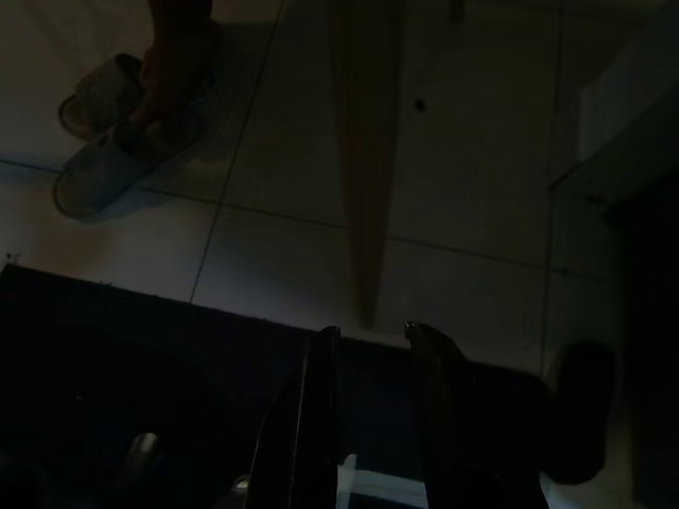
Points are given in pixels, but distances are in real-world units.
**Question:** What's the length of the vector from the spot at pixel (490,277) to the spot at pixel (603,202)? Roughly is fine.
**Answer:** 26 centimeters

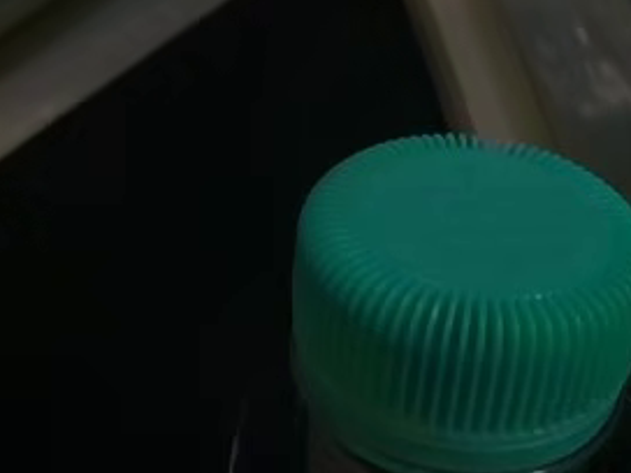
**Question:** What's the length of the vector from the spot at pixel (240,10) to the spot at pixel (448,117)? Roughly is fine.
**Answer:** 19 centimeters

